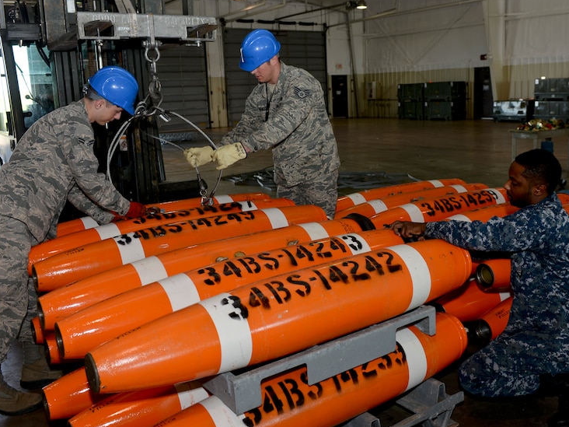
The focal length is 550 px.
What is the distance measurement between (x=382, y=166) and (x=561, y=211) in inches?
351

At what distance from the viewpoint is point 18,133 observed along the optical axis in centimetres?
585

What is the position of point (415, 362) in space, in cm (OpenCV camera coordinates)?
(70, 80, 293)

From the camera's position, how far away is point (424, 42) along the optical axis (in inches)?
1001

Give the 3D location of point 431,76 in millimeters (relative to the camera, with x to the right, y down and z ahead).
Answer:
(6893, -6401, 25488)

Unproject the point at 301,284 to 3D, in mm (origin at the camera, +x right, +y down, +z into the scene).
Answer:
(84, 340, 2623)

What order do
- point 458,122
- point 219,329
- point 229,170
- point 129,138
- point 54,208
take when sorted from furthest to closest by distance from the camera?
point 458,122 > point 229,170 > point 129,138 > point 54,208 > point 219,329

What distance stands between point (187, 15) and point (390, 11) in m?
22.9

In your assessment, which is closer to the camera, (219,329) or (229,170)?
(219,329)

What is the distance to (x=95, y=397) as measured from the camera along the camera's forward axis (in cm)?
293

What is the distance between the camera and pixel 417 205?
461 centimetres

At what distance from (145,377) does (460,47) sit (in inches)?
971

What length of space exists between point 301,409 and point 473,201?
10.0 feet

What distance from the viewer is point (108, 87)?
334 centimetres

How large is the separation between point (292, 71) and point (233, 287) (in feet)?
6.94

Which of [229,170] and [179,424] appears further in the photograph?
[229,170]

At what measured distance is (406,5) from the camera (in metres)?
25.3

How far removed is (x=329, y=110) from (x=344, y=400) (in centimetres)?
2685

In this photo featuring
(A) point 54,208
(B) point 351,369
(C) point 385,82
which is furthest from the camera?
(C) point 385,82

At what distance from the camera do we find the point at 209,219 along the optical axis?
3.95m

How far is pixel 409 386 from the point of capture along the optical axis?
9.58 feet

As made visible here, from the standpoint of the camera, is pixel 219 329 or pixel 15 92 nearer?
pixel 219 329

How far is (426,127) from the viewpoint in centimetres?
2052
